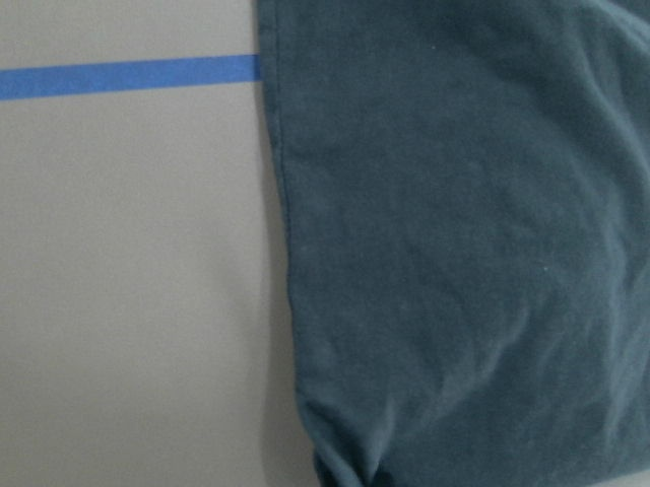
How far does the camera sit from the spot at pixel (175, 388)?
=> It's 6.5 in away.
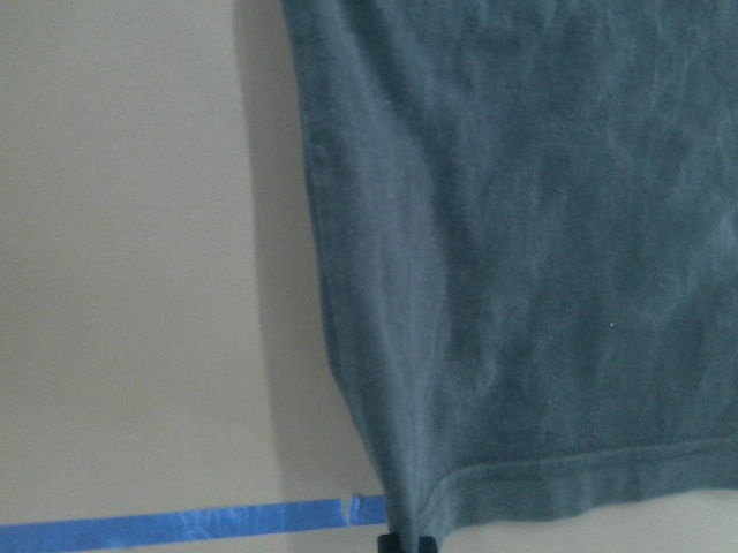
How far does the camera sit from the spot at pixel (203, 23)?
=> It's 6.2 in away.
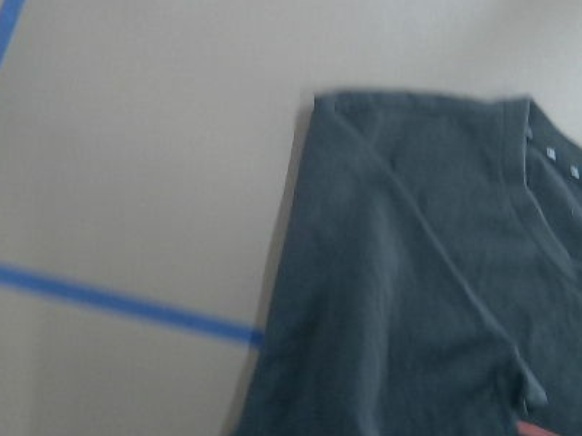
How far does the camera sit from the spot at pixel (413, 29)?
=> It's 17.5 in away.
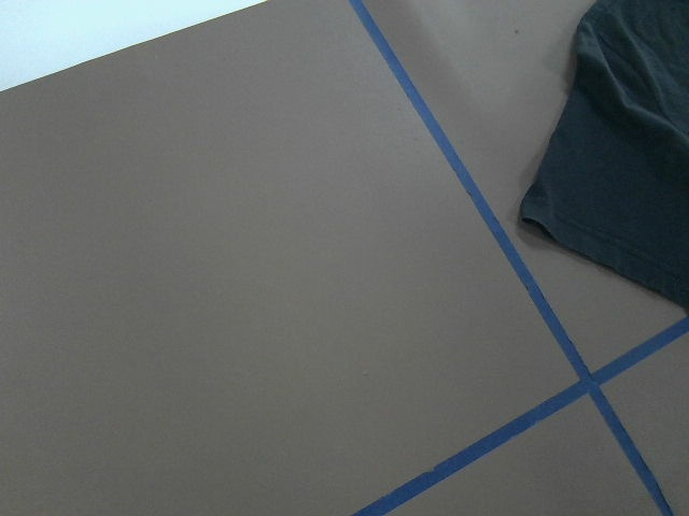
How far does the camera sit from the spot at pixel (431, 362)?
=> It's 14.2 in away.
